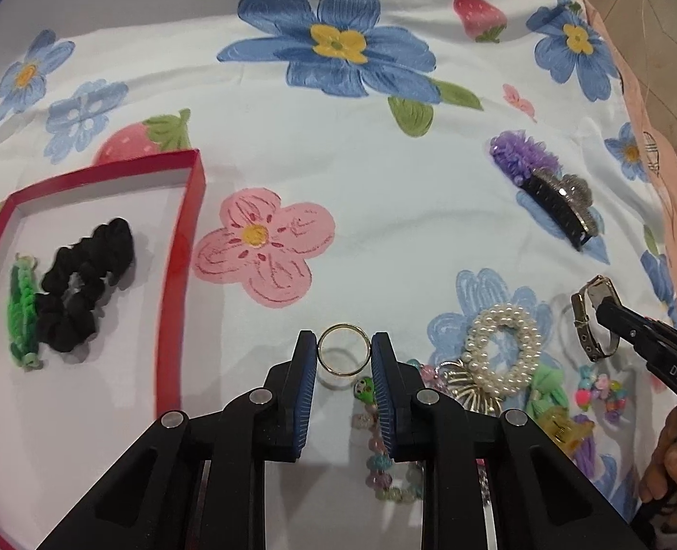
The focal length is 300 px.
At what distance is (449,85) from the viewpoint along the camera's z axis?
0.31 meters

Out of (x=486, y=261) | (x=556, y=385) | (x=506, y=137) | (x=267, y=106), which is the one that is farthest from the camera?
(x=506, y=137)

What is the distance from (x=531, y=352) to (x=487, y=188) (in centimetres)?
14.4

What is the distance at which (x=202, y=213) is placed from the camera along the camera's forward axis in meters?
0.17

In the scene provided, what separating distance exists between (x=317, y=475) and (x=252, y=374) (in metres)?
0.06

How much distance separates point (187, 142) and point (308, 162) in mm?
94

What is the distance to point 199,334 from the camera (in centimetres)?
13.5

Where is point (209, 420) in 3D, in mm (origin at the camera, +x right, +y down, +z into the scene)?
(-37, 42, 72)

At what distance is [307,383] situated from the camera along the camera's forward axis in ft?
0.31

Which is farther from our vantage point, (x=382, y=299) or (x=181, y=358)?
(x=382, y=299)

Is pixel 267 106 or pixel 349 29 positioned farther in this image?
pixel 349 29

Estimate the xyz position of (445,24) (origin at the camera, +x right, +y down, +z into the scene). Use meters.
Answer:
(0.171, -0.398, 0.322)

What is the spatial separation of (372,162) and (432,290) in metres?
0.10

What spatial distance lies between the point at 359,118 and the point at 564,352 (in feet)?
0.81

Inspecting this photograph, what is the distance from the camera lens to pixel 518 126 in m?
0.32

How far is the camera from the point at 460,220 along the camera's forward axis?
19.9 cm

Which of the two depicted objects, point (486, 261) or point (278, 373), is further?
point (486, 261)

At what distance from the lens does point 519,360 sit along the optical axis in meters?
0.15

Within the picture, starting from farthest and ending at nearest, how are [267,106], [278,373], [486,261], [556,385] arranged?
[267,106] > [486,261] > [556,385] > [278,373]

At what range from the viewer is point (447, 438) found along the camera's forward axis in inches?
2.42

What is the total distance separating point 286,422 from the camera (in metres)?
0.07

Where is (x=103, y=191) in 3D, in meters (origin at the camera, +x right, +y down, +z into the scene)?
(-0.174, -0.060, 0.162)

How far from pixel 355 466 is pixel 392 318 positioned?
80mm
